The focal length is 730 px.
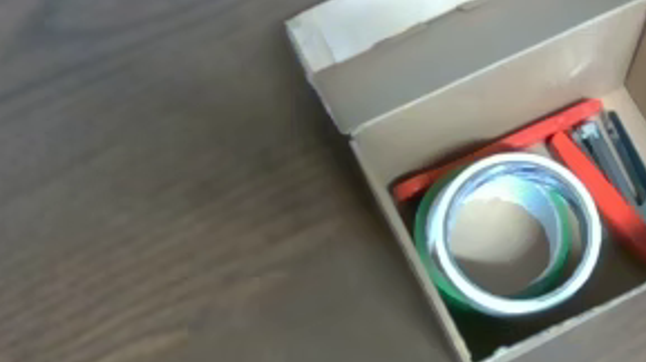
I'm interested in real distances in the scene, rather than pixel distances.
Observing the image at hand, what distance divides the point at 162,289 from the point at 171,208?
54 mm

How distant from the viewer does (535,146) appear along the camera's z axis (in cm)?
46.4

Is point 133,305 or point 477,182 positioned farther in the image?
point 133,305

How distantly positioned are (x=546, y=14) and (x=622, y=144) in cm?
9.7

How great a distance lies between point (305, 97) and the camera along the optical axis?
0.522m

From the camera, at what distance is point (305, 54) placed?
51.2cm

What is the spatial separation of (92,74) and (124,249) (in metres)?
0.133

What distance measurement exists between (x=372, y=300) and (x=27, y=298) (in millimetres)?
223

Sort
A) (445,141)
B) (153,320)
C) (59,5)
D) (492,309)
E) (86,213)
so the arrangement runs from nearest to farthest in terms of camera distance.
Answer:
(492,309) → (445,141) → (153,320) → (86,213) → (59,5)

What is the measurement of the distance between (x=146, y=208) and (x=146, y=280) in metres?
0.049

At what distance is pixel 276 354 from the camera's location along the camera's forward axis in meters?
0.463

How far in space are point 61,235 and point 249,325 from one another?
143 mm

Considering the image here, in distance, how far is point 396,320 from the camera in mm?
454

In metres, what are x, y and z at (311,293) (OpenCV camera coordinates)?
(-0.006, 0.072, 0.472)

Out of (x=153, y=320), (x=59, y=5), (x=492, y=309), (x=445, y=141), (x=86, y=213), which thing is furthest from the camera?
(x=59, y=5)

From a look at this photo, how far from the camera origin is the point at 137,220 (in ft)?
1.690

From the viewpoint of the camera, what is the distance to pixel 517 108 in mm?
444

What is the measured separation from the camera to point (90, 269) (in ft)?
1.671

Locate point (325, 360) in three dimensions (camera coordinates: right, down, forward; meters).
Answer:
(0.002, 0.112, 0.455)

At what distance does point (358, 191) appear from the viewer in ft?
1.608

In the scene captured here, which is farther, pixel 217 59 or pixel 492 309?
pixel 217 59

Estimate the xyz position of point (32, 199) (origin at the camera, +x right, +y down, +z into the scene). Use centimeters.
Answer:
(-19.0, 1.5, 53.6)

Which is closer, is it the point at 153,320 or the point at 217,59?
the point at 153,320
